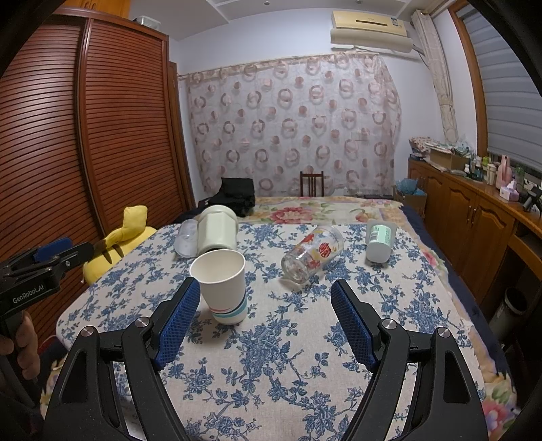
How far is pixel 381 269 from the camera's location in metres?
0.315

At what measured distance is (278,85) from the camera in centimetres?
176.6

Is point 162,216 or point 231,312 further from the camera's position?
point 162,216

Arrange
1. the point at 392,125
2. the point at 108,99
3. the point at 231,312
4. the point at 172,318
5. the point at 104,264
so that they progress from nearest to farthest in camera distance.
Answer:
the point at 172,318 → the point at 231,312 → the point at 104,264 → the point at 108,99 → the point at 392,125

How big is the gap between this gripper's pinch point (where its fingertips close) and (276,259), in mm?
257

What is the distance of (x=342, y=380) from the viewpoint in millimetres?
162

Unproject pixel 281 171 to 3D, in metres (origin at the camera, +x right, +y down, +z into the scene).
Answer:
(0.167, -0.563, 2.143)

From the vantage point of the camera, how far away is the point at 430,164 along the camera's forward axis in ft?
4.382

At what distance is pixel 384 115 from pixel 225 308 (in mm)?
2211

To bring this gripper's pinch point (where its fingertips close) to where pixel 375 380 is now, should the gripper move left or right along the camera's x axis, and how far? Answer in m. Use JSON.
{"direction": "right", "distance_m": 0.033}

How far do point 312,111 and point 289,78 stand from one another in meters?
0.424

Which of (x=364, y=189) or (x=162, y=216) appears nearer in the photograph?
(x=162, y=216)

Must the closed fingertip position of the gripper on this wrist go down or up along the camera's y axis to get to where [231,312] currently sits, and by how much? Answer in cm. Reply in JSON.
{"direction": "down", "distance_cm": 7.1}

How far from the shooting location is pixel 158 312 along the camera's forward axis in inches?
3.08

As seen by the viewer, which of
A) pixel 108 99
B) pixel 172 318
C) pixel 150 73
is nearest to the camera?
pixel 172 318

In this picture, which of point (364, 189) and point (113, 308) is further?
point (364, 189)

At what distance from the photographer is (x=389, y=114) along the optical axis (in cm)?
160.4

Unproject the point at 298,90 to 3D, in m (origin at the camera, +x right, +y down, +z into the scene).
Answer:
(0.331, -1.346, 1.750)

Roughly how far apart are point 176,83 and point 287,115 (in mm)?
1330

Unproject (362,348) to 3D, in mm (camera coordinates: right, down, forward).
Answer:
(39, 50, 67)

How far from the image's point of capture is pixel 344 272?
32.6 centimetres

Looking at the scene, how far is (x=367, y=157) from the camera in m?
1.857

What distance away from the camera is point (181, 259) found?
0.417m

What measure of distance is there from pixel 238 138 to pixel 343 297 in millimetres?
2227

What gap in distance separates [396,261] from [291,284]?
205mm

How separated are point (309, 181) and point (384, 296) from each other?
1.965 metres

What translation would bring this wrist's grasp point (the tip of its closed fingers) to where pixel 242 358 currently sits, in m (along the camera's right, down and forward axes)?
(-0.028, 0.117, 0.074)
